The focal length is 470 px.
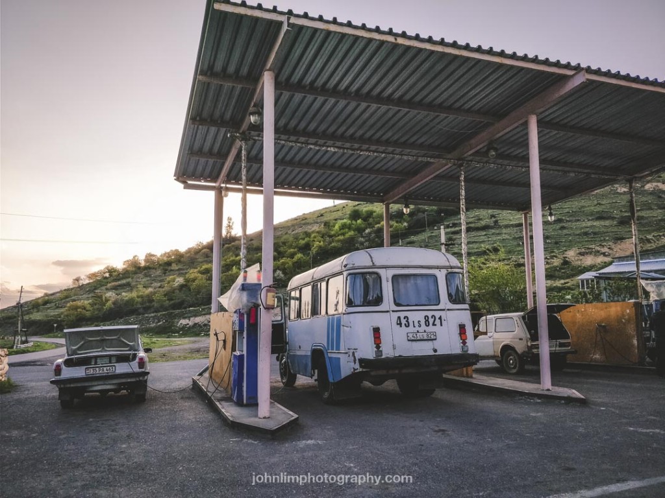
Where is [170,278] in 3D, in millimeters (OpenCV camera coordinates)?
(-24628, 4491, 71438)

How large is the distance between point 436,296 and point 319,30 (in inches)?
209

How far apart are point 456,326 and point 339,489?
16.8 feet

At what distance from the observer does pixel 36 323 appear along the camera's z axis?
67375 mm

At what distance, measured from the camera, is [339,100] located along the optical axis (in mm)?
10742

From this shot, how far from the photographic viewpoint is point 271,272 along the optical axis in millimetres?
7980

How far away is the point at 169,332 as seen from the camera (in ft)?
134

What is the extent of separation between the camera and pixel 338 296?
9.17m

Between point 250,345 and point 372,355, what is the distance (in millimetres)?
2325

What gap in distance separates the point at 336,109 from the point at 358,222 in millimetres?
60578

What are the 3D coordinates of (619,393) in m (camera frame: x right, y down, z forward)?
(6.00, 3.02, 9.81)

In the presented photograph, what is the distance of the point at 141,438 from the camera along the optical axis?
699 cm

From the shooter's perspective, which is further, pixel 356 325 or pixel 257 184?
pixel 257 184

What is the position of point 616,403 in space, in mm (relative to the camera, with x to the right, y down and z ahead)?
(5275, 2864, 8727)

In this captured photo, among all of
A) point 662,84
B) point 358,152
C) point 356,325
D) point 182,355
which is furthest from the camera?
point 182,355

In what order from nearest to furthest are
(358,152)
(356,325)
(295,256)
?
(356,325)
(358,152)
(295,256)

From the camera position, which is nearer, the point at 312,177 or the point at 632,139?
the point at 632,139

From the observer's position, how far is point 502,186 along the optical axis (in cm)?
1730

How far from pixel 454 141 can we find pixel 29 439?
12073mm

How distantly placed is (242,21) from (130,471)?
23.0 feet

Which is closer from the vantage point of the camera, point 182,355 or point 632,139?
point 632,139

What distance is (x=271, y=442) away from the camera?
6473 millimetres

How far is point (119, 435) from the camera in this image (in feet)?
23.7
